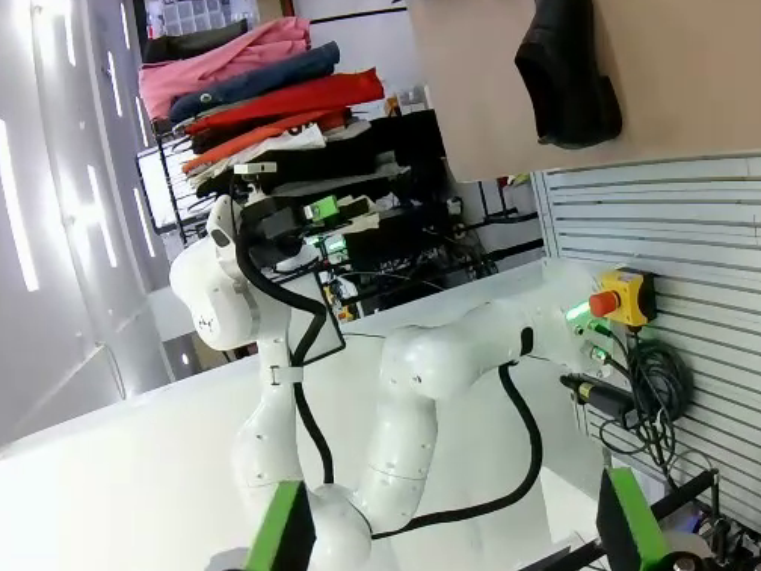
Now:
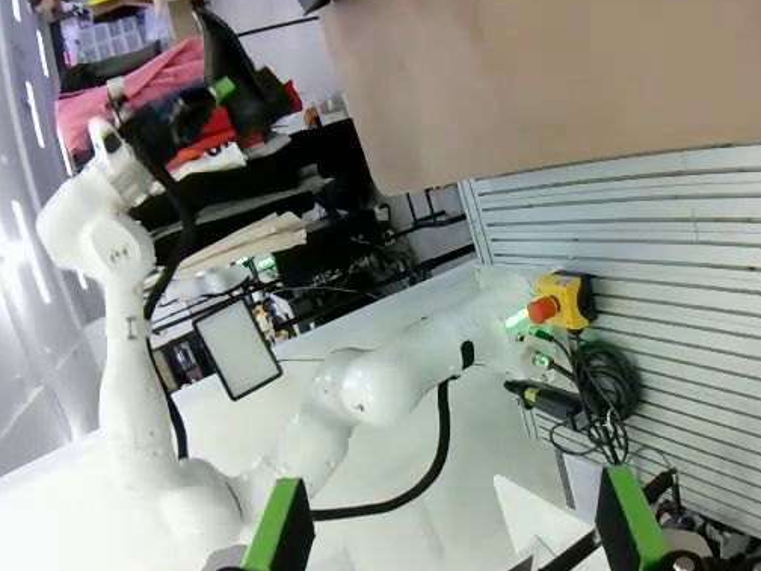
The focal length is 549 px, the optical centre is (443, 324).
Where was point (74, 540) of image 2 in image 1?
[120, 491]
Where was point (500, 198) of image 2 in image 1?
[571, 193]
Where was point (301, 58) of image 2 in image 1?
[385, 47]
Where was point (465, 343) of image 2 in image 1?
[526, 329]
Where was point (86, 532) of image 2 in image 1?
[133, 484]
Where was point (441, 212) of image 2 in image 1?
[513, 209]
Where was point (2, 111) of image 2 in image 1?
[82, 78]
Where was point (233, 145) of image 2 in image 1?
[314, 127]
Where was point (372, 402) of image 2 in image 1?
[430, 375]
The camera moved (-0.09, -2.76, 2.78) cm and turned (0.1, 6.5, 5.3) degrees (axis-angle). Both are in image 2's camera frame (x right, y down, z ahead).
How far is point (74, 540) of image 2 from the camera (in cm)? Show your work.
Match in image 1: (120, 491)
Lens distortion: too large to triangulate
Estimated depth ≈ 117.8 cm
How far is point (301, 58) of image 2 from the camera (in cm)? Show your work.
Match in image 1: (385, 47)
Lens distortion: too large to triangulate
Estimated depth ≈ 342.4 cm
